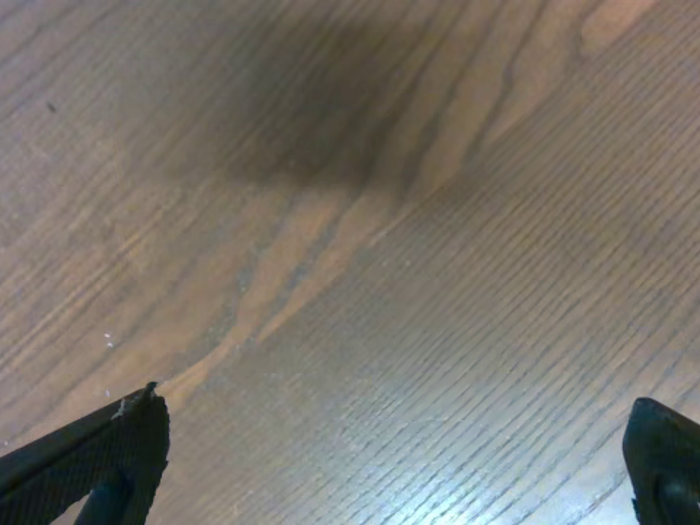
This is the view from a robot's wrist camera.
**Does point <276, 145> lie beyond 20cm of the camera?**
yep

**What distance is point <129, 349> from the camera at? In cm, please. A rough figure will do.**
about 26cm

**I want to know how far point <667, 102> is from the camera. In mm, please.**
about 219mm

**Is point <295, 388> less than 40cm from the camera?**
yep

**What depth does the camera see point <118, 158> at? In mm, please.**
about 267mm

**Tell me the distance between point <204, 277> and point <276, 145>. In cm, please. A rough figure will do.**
about 8cm

